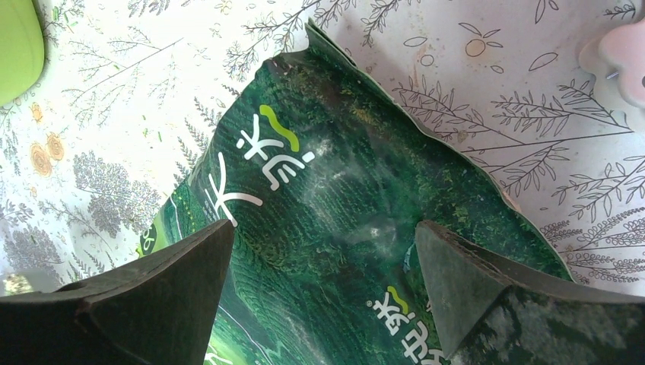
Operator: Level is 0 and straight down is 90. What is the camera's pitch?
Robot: Roughly 60 deg
